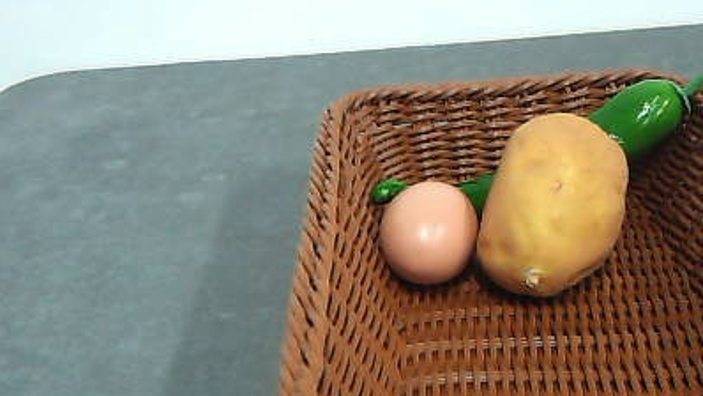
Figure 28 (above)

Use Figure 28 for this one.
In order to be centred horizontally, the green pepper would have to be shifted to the left.
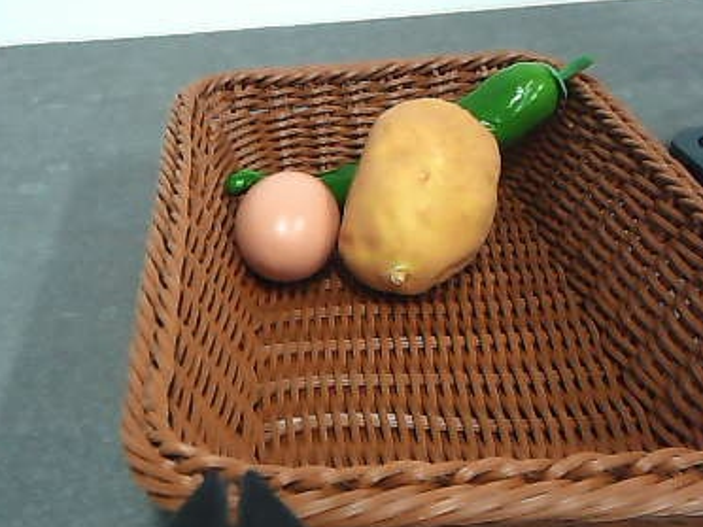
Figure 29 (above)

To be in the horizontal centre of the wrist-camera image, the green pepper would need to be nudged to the left.
